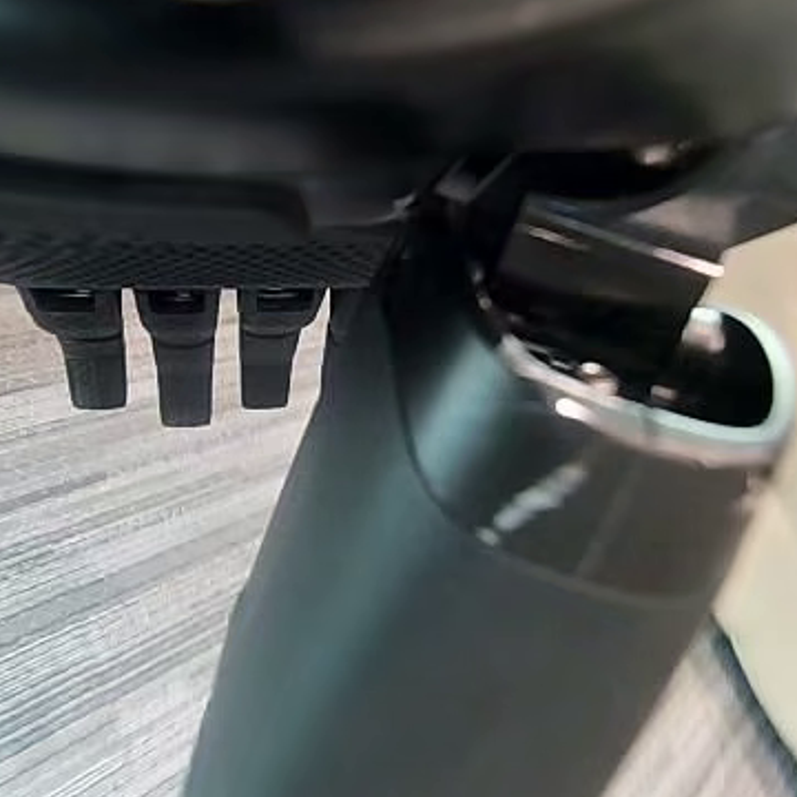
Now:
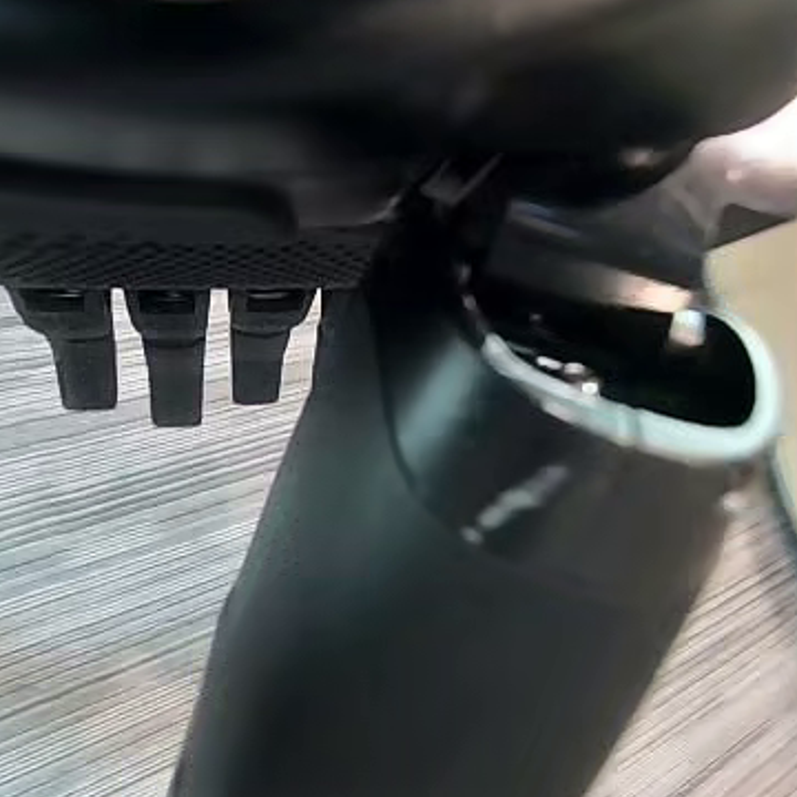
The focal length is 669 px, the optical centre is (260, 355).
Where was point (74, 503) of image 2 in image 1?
[144, 646]
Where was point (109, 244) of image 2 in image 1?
on the gripper
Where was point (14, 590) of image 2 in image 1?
[105, 742]
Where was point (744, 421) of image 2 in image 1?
on the gripper
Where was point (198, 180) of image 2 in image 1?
on the gripper
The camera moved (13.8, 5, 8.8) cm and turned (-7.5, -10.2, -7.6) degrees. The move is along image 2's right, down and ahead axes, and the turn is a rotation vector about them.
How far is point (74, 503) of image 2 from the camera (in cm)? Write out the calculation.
Same point in image 1: (144, 646)
Lens distortion: small
Without the rotation = (144, 646) rotated by (7.5, 10.2, 7.6) degrees = (237, 534)
Shift in x = 237 - 74 = 163 px
Pixels from centre = 237 - 260 = -23 px
Depth = (focal length * move right - pixels from centre * move ahead) / shift = (669 * 13.8 - (-23) * 8.8) / 163 = (9232.2 - (-202.4)) / 163 = 9434.6 / 163 = 57.9 cm
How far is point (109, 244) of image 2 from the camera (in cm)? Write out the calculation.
Same point in image 1: it moves with the camera, so can't triangulate
Depth by eye: about 7.7 cm
